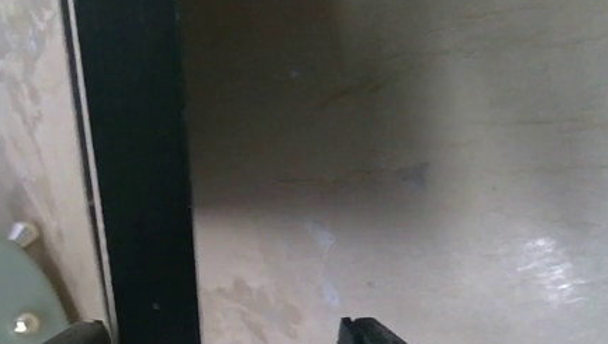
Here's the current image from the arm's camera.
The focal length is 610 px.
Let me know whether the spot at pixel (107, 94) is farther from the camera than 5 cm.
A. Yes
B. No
A
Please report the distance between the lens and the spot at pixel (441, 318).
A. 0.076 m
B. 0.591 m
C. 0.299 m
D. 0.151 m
C
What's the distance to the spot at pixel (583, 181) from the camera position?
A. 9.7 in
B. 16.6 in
A
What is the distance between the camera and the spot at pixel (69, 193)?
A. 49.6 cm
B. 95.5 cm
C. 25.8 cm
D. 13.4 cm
A
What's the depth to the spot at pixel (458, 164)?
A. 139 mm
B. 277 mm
B
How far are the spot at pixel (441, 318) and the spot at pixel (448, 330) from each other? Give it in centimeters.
0.7 cm
